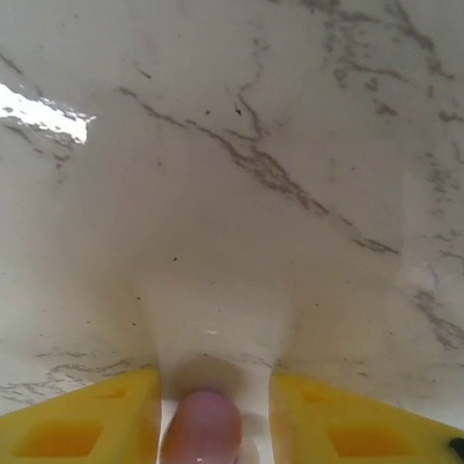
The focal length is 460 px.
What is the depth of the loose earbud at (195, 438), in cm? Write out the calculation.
True size ≈ 1.5 cm
Opposite edges: (166, 432), (240, 449)
Apparent size = √((240 - 166)² + (449 - 432)²) = 76 px
Distance from the camera = focal length · true size / apparent size = 460 · 1.5 / 76 = 9.1 cm
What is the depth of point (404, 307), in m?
0.077
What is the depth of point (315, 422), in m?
0.068
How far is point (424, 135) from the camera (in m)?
0.060
